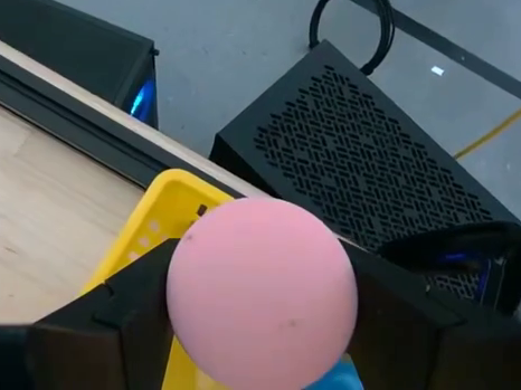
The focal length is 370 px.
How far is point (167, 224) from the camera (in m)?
0.13
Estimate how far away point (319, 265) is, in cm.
8.2
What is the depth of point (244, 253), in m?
0.08
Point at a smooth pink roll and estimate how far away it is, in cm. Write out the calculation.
Pixel: (261, 291)
Opposite edges: (166, 293), (358, 293)
Size in pixels = 358 - 166 = 192 px
Actual size ≈ 4.4 cm
Depth = focal length * actual size / size in pixels = 370 * 4.4 / 192 = 8.5 cm
